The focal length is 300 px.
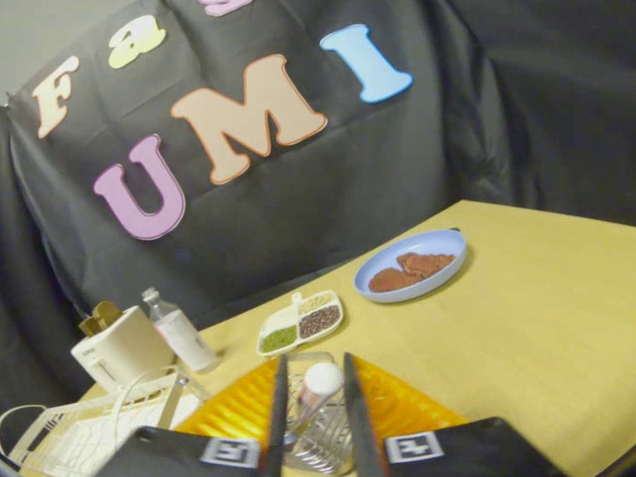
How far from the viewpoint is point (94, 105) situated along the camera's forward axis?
77.2 centimetres

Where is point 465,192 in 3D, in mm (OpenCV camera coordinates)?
(415, -148, 775)

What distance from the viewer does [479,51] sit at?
2.121 ft

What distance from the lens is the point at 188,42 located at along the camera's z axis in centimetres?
74.4

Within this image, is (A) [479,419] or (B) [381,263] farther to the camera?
(B) [381,263]

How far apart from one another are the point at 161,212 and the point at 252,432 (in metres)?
0.92

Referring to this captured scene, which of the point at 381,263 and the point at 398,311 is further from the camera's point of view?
the point at 381,263

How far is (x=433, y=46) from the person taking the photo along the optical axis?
65.3cm

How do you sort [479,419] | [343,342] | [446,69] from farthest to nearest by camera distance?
[446,69]
[343,342]
[479,419]

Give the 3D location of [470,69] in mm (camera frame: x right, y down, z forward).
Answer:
(442, -562, 665)

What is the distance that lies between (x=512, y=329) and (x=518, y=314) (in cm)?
2.7

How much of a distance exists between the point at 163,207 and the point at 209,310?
0.40 m

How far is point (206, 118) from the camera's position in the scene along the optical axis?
31.37 inches

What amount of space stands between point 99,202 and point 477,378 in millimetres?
1119

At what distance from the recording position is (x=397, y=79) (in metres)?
0.72

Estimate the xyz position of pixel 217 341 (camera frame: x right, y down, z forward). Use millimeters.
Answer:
(-215, 254, 592)

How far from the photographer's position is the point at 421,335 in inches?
13.29

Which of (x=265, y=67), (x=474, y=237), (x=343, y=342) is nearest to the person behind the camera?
(x=343, y=342)

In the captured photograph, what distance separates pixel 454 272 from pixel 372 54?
2.416 ft

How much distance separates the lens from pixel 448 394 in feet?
0.75

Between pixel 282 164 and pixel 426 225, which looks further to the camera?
pixel 282 164

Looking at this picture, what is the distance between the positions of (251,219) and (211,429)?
2.661ft

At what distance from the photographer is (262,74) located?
2.516 ft
